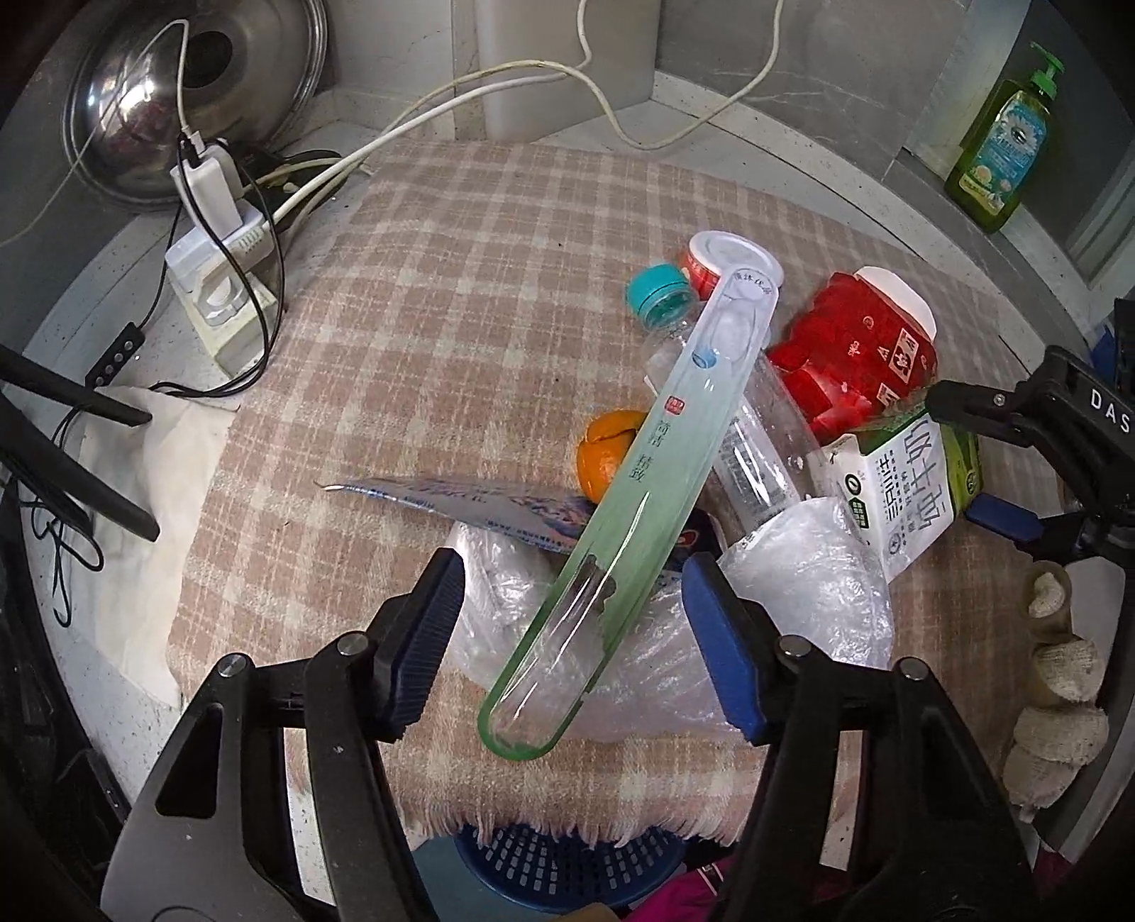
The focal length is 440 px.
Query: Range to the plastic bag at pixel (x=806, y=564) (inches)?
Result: 4.8 in
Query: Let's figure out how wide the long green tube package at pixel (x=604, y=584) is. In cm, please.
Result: 2.8 cm
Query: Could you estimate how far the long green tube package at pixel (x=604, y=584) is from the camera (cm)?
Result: 13.7 cm
